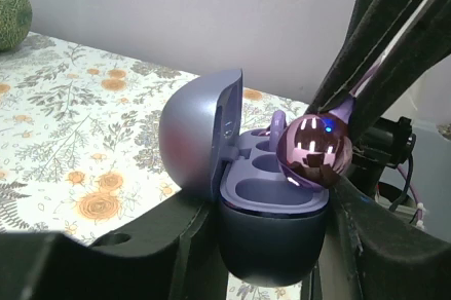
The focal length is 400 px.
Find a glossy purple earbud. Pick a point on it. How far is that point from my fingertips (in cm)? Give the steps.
Where the fingertips would meet: at (274, 163), depth ≈ 14.9 cm
Glossy purple earbud: at (314, 147), depth ≈ 9.7 cm
Ahead = object depth - fingertip depth = 9.7 - 14.9 = -5.2 cm
Right of the fingertips ≈ 1.0 cm
Down from the fingertips ≈ -1.0 cm
Distance = √(ahead² + right² + down²) = √((-5.2)² + 1.0² + (-1.0)²) = 5.4 cm
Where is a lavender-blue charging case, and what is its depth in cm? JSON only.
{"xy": [271, 219], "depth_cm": 8.7}
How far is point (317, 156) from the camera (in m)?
0.10
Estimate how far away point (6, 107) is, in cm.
55.6
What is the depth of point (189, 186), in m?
0.09
